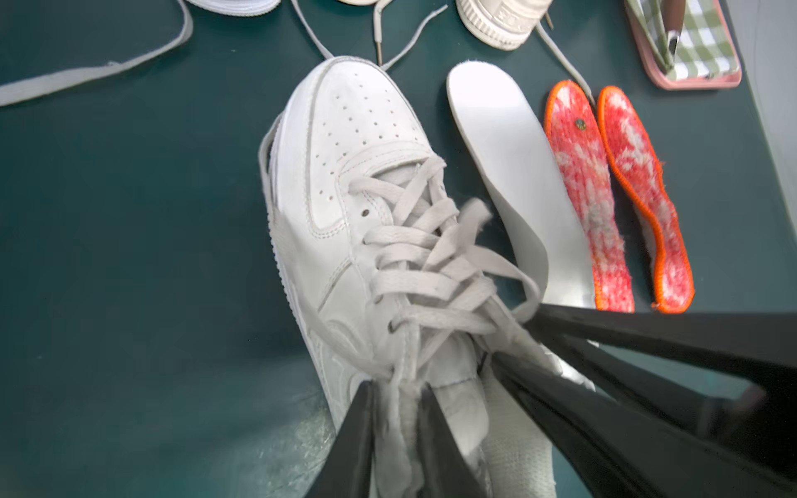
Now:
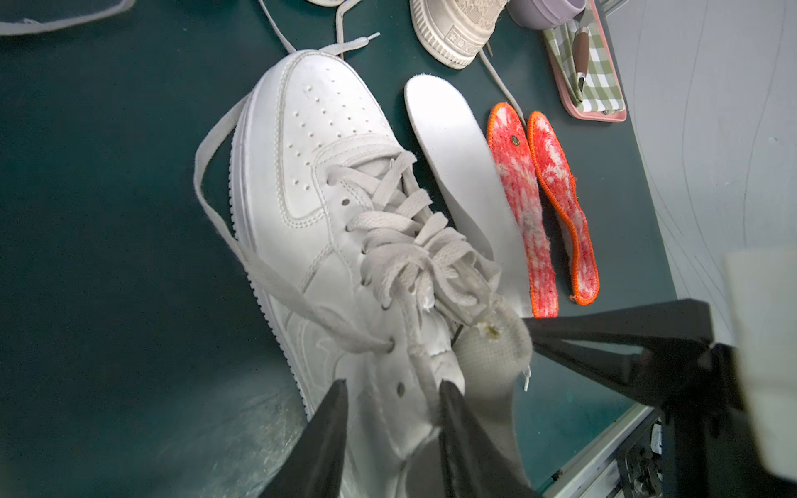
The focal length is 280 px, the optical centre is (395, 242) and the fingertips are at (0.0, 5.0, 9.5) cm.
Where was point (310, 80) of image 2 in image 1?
[339, 87]
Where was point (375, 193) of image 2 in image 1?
[397, 203]
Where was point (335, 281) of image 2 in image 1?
[351, 295]
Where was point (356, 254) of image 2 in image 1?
[371, 269]
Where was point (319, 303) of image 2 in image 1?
[336, 316]
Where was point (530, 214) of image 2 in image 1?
[598, 209]
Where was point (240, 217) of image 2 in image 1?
[274, 225]
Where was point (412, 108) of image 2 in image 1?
[454, 100]
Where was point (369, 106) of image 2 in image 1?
[398, 109]
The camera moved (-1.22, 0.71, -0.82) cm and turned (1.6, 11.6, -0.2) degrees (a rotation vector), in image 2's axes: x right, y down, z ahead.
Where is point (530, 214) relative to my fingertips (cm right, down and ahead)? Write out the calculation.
In image 1: (598, 209)
Lens distortion: small
Without the rotation = (598, 209) rotated by (-1.6, -11.6, 0.2) degrees = (521, 221)
Parallax in x = 521 - 530 = -9 px, too small to triangulate
Estimated depth ≈ 29.1 cm
Right of the camera = (x - centre x) · depth / focal length = (530 - 395) · 29.1 / 280 = 14.0 cm
Down from the camera = (y - centre y) · depth / focal length = (214 - 242) · 29.1 / 280 = -2.9 cm
From the fingertips = (right, down, depth) - fingertips = (14.0, -2.9, 29.1) - (0.0, 5.0, 9.5) = (14.0, -7.9, 19.6) cm
Between the fingers? no
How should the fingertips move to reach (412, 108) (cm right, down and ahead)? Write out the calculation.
In image 1: (454, 100)
Lens distortion: small
Without the rotation = (454, 100) rotated by (-1.6, -11.6, 0.2) degrees = (397, 113)
Parallax in x = 397 - 412 = -15 px
Pixels from centre = 397 - 395 = 2 px
Depth = (focal length · move right - pixels from centre · move ahead) / parallax = (280 · (-1.22) - 2 · (-0.82)) / (-15) = (-341.6 - (-1.64)) / (-15) = -339.96 / (-15) = 22.7 cm
Right of the camera ≈ 1.4 cm
Down from the camera ≈ -10.2 cm
From the fingertips = (right, down, depth) - fingertips = (1.4, -10.2, 22.7) - (0.0, 5.0, 9.5) = (1.4, -15.2, 13.2) cm
Between the fingers? no
